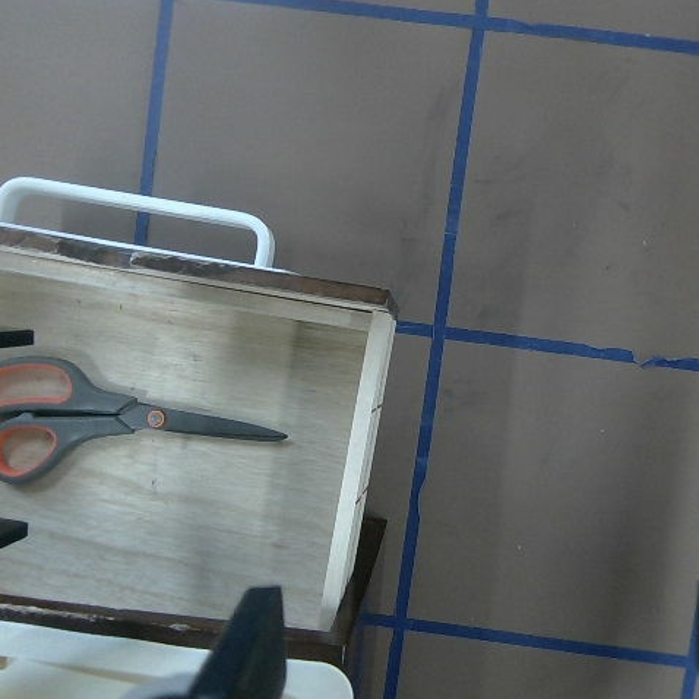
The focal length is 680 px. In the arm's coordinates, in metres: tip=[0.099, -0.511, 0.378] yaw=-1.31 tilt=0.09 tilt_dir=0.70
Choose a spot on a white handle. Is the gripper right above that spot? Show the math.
White handle: pixel (18, 187)
Spot straight below the gripper: (472, 416)
Error right in the image ~ -0.267 m
Error up in the image ~ 0.155 m
Image right, in the arm's axes = (cos(yaw), sin(yaw)) = (cos(-1.31), sin(-1.31)) = (0.258, -0.966)
Image up, in the arm's axes = (-sin(yaw), cos(yaw)) = (0.966, 0.258)
Move = error right * image right + error up * image up = -0.267 * (0.258, -0.966) + 0.155 * (0.966, 0.258) = (0.081, 0.298) m
New position = tip + move = (0.099, -0.511) + (0.081, 0.298) = (0.180, -0.213) m
Distance to move = sqrt(0.081**2 + 0.298**2) = 0.309 m
Lined up (within 0.02 m)? 0.309 >= 0.02, so no
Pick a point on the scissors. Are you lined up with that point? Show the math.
Scissors: pixel (63, 413)
Spot straight below the gripper: (472, 416)
Error right in the image ~ -0.257 m
Error up in the image ~ 0.020 m
Image right, in the arm's axes = (cos(yaw), sin(yaw)) = (cos(-1.31), sin(-1.31)) = (0.258, -0.966)
Image up, in the arm's axes = (-sin(yaw), cos(yaw)) = (0.966, 0.258)
Move = error right * image right + error up * image up = -0.257 * (0.258, -0.966) + 0.020 * (0.966, 0.258) = (-0.047, 0.253) m
New position = tip + move = (0.099, -0.511) + (-0.047, 0.253) = (0.052, -0.258) m
Distance to move = sqrt((-0.047)**2 + 0.253**2) = 0.257 m
Lined up (within 0.02 m)? 0.257 >= 0.02, so no
